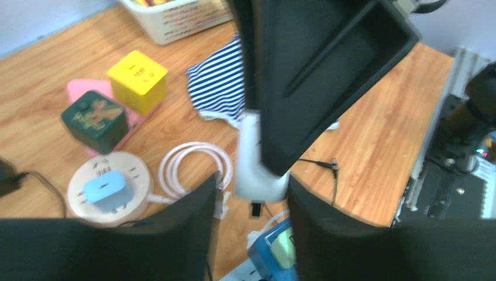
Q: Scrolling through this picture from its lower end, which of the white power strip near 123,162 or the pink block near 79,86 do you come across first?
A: The white power strip
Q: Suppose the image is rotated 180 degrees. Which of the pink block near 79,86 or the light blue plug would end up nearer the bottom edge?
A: The pink block
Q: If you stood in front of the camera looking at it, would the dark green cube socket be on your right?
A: Yes
